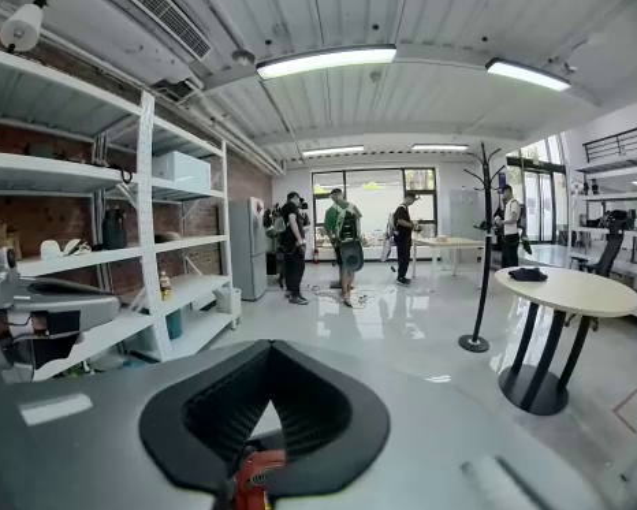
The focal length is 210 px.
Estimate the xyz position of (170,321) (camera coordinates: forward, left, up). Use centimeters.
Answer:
(134.0, 116.1, -55.5)

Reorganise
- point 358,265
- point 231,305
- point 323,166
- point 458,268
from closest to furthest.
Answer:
point 231,305
point 358,265
point 458,268
point 323,166

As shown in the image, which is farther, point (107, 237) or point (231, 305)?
point (231, 305)

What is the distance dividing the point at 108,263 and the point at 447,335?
3.028 metres

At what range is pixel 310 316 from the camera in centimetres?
241.6

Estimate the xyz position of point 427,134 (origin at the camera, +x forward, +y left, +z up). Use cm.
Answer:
(337.1, -205.6, 214.0)

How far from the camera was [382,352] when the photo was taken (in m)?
1.699

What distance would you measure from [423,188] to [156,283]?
600.9 centimetres

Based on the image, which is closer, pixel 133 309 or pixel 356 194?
pixel 133 309

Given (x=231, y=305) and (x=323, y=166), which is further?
(x=323, y=166)

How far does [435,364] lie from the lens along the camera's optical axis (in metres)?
1.473

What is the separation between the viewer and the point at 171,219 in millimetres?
1801

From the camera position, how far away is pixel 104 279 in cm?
100.6

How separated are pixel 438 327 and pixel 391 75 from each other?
2.913 meters

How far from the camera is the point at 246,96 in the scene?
222.6 centimetres

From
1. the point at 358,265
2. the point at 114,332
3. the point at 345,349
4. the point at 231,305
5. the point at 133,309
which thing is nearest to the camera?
the point at 114,332

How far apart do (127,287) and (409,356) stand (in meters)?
2.452

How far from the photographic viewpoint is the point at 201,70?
1532mm

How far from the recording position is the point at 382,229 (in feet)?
18.193

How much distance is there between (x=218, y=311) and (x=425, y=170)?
578.4 centimetres

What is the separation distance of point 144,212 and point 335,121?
3417 millimetres

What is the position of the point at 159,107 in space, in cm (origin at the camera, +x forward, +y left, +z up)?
(151.6, 164.8, 163.7)

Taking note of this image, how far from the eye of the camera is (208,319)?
182.6 cm
